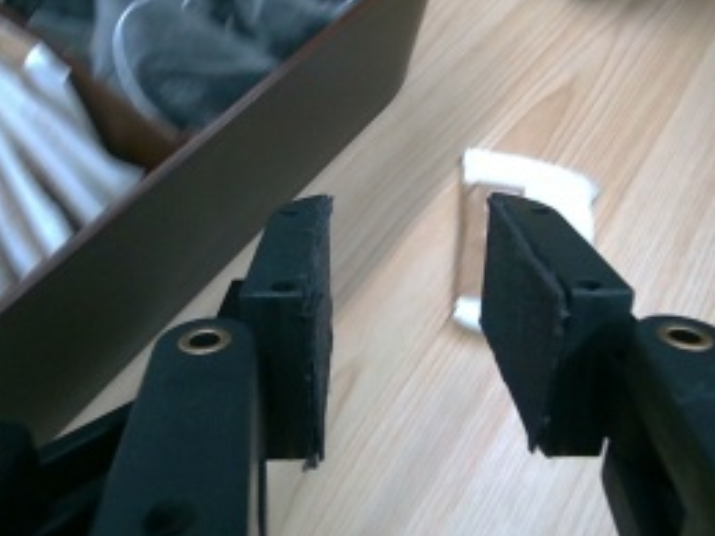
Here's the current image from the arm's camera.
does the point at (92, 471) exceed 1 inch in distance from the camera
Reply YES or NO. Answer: YES
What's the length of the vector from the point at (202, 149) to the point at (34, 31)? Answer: Around 2.2 inches
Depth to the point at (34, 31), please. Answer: Around 5.4 inches
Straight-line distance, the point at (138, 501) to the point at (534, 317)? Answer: Around 2.3 inches
